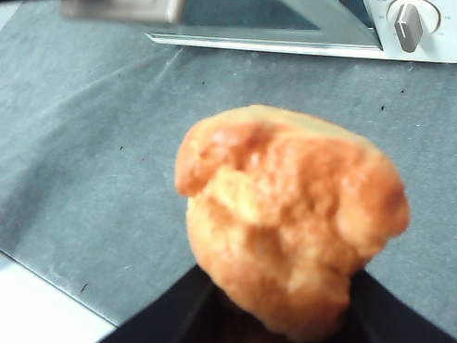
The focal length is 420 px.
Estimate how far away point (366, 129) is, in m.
0.363
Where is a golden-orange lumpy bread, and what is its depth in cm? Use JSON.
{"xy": [297, 199], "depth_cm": 8.0}
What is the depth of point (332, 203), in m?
0.082
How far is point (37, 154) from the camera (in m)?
0.559
